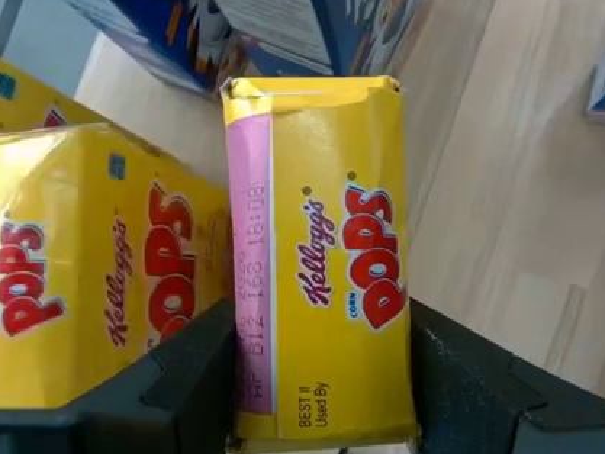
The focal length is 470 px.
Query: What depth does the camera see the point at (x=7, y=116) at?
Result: About 12.9 centimetres.
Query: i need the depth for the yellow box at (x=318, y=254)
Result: Close to 8.3 centimetres.
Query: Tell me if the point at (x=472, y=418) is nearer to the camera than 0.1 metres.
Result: Yes
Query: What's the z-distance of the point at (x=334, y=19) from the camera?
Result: Around 12.4 centimetres.
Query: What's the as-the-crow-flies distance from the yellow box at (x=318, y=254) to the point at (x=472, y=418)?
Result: About 3.5 centimetres.
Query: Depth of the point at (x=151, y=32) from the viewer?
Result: 16.7 centimetres, roughly.
